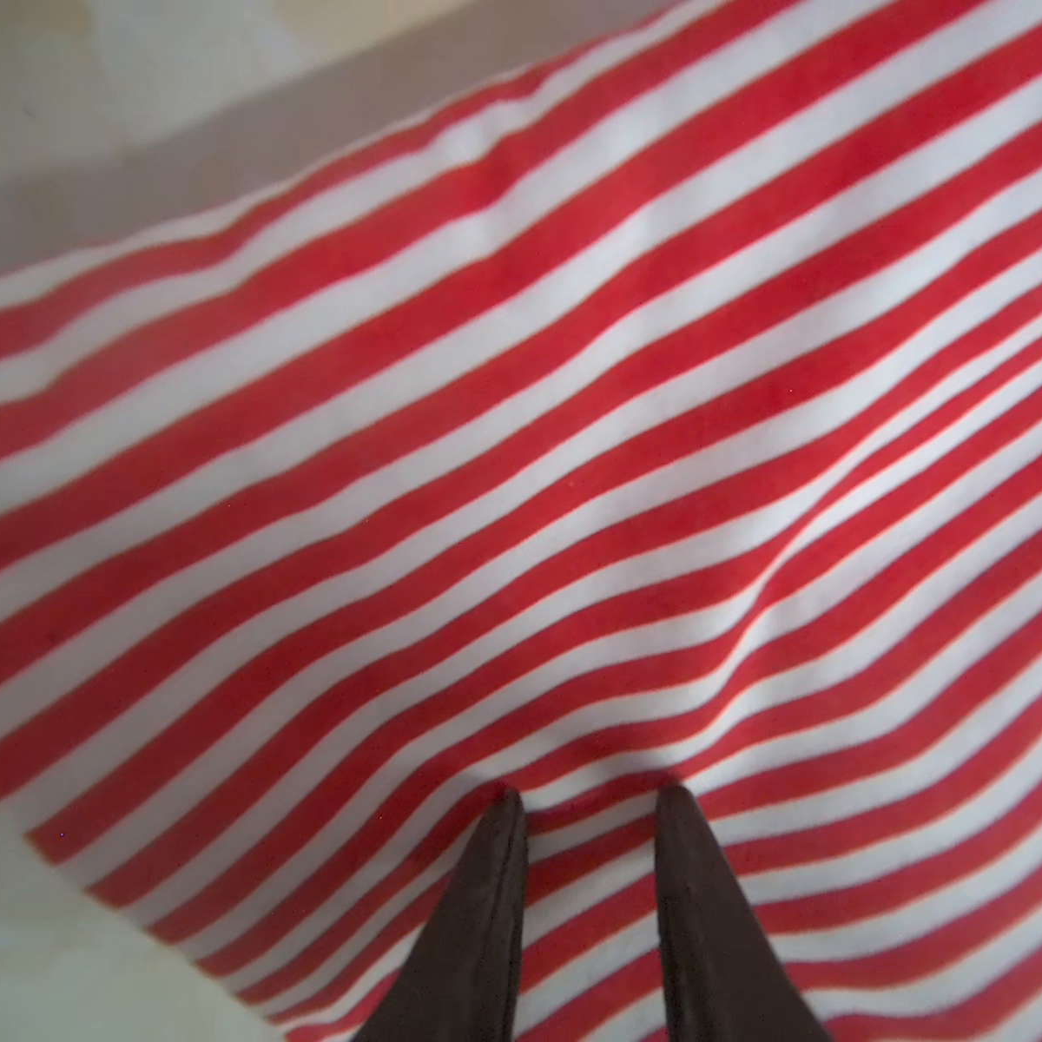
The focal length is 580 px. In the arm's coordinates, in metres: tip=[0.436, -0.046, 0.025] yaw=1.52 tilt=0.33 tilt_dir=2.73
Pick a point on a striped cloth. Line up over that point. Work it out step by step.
Striped cloth: pixel (765, 421)
Going straight down, the gripper lands at: (581, 837)
Gap right in the picture ≈ 0.026 m
Gap up in the picture ≈ 0.062 m
Picture right, in the arm's axes = (cos(yaw), sin(yaw)) = (cos(1.52), sin(1.52)) = (0.051, 0.999)
Picture up, in the arm's axes = (-sin(yaw), cos(yaw)) = (-0.999, 0.051)
Move = gap right × picture right + gap up × picture up = 0.026 × (0.051, 0.999) + 0.062 × (-0.999, 0.051) = (-0.061, 0.029) m
Target = tip + move = (0.436, -0.046) + (-0.061, 0.029) = (0.375, -0.017) m
Length of the move = √((-0.061)² + 0.029²) = 0.068 m
Already lined up (within 0.02 m)? 0.068 ≥ 0.02, so no
